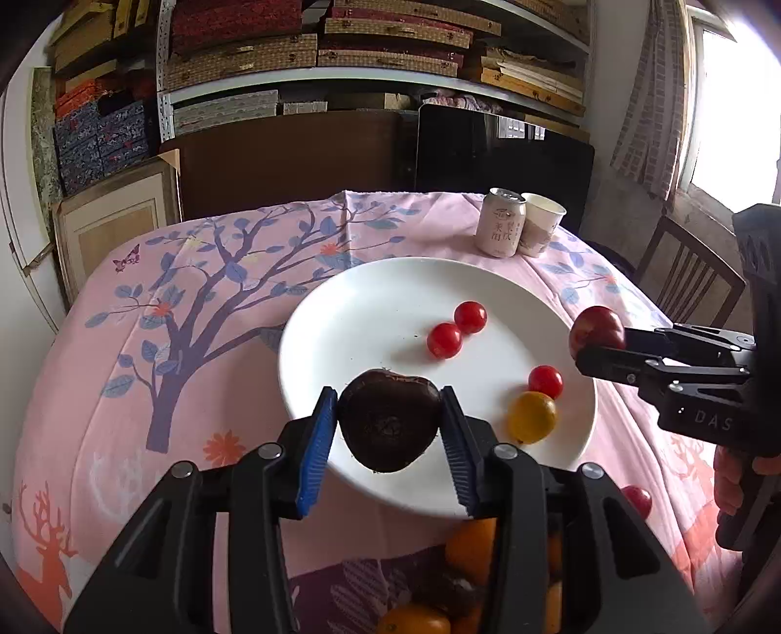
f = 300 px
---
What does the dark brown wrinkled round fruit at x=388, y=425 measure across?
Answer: 4 cm.
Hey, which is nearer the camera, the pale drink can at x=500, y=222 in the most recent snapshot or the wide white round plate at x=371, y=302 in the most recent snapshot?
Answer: The wide white round plate.
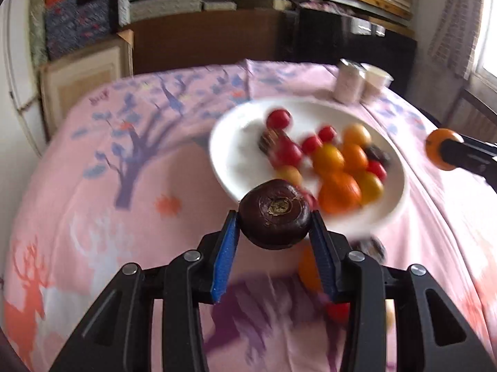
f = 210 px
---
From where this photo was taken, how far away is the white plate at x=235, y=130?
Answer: 29 cm.
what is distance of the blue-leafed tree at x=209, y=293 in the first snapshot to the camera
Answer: 30 cm.
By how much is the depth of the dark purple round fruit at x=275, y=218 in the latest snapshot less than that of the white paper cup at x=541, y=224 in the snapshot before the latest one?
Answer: 27 cm.
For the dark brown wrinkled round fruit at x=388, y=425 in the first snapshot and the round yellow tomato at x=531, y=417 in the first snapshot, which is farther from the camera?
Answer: The round yellow tomato.
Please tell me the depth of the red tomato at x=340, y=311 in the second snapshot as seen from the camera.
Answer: 13 cm.
